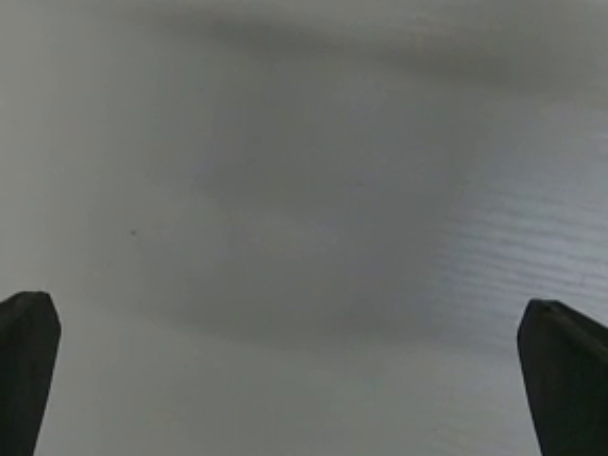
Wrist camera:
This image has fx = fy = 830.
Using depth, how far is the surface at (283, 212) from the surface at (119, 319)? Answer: 67 mm
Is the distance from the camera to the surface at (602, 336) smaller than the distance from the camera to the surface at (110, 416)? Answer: yes
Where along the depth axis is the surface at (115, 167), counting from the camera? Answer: 236 mm
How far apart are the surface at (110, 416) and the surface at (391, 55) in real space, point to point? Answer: 150 mm
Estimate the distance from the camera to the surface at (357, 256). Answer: 229 mm
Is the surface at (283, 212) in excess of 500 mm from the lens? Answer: no
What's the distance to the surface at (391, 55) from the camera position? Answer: 205 mm
